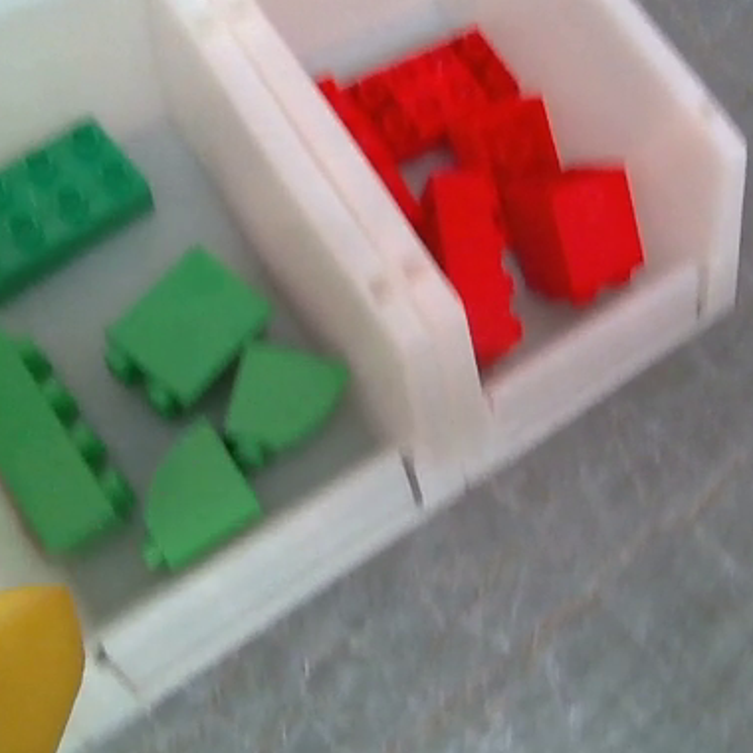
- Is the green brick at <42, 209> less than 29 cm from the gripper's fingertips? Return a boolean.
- True
